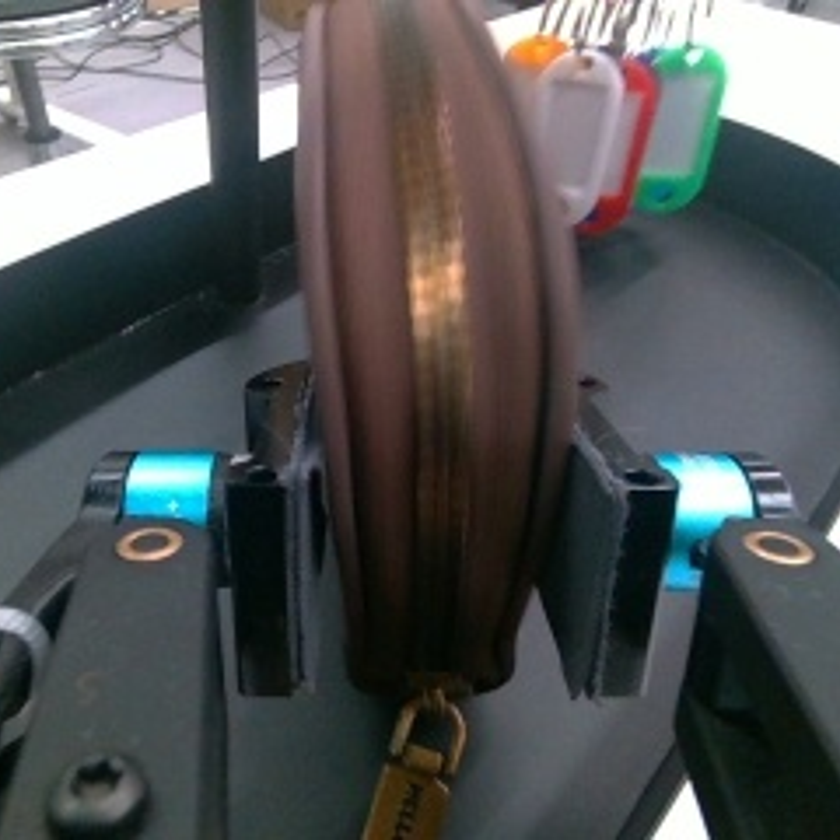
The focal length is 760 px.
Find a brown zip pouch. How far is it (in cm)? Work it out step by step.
Location: (432, 236)
Opposite edges: (313, 346), (572, 346)
Apparent size = 572 - 313 = 259 px
Actual size ~ 2.9 cm
Depth = focal length * actual size / apparent size = 760 * 2.9 / 259 = 8.5 cm
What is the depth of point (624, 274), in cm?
22.2
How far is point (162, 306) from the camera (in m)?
0.195
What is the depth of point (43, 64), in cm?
200.5
